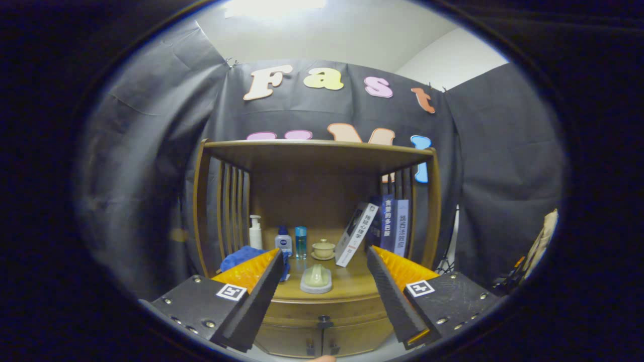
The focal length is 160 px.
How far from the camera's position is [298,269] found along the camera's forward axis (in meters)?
0.462

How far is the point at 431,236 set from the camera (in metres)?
0.332

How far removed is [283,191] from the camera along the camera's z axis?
0.651 metres

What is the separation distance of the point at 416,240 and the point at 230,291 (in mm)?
960

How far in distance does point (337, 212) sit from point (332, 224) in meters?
0.061

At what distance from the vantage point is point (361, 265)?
1.598ft

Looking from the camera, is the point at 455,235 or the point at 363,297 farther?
the point at 455,235

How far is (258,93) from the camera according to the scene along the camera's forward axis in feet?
2.676

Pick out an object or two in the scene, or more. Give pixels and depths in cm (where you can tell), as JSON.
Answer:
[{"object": "leaning book", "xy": [356, 234], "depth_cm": 48.7}, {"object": "white pump bottle", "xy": [255, 232], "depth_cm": 52.6}, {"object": "blue cloth", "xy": [241, 256], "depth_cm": 38.9}, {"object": "small dark knob", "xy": [324, 319]}, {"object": "saucer", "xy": [329, 258], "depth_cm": 53.4}, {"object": "countertop", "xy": [347, 284], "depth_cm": 36.6}]

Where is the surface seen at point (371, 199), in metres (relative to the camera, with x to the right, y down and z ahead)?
(0.160, 0.048, 0.569)

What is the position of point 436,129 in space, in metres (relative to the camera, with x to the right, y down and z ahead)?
(0.797, -0.480, 0.923)

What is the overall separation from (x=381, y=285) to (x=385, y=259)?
0.028 metres

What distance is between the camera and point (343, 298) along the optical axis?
294 mm

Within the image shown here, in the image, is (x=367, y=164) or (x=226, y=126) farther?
(x=226, y=126)

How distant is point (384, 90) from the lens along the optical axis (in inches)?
36.15

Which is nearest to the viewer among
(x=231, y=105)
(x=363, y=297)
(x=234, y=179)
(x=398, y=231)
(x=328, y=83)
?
(x=363, y=297)

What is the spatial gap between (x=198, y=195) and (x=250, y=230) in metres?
0.295

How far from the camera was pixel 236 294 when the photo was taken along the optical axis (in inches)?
2.27
